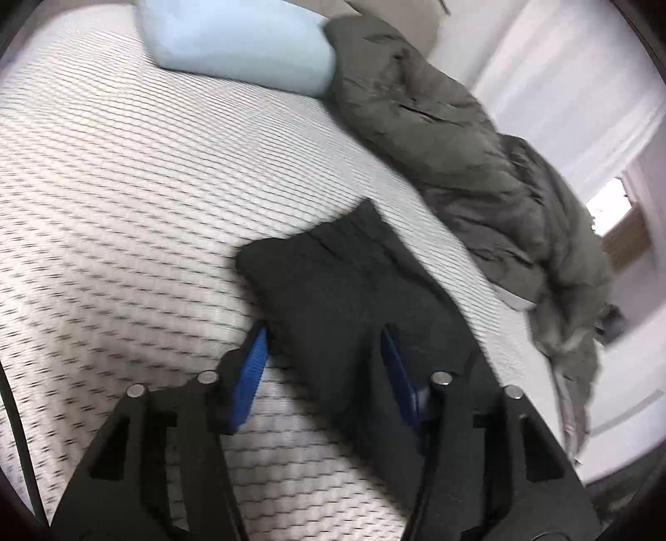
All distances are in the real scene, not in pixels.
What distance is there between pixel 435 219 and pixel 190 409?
1.529ft

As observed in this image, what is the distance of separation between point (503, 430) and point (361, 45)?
23.93 inches

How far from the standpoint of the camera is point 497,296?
458mm

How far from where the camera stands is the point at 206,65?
10.04 inches

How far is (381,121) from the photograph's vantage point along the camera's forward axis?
14.93 inches

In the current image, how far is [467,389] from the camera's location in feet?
0.225

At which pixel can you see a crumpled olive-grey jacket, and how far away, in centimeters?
(458,137), 36.6 centimeters

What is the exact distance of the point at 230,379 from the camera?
7.7cm

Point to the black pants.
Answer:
(345, 283)

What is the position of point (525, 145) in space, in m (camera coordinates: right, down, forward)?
(0.672, -0.399, 0.606)

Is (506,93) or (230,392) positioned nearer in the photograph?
(230,392)

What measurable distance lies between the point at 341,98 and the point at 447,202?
0.888ft

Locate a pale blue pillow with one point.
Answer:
(241, 42)

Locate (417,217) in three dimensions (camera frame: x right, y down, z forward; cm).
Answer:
(14.7, -7.4, 39.4)

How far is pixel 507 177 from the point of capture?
0.367m

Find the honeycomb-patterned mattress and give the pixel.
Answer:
(124, 187)

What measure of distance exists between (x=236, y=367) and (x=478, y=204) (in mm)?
467

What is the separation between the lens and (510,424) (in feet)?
0.162

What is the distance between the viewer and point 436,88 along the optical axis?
0.435 meters

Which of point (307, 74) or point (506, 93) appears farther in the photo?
point (506, 93)

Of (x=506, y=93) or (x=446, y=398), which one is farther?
(x=506, y=93)
